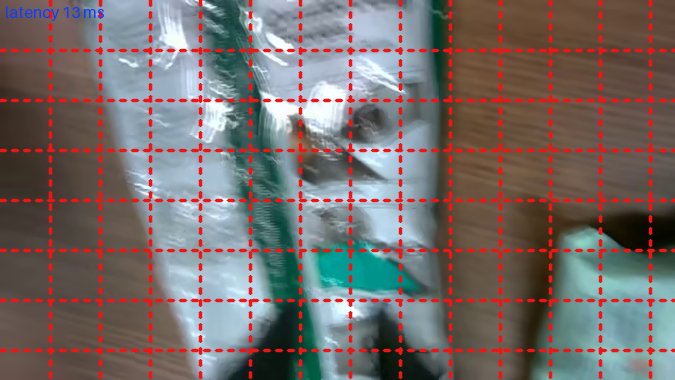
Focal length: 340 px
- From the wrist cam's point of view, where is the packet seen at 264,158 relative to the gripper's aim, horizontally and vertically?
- left by 3.1 cm, up by 2.1 cm
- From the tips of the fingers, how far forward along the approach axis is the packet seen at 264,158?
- 6.9 cm
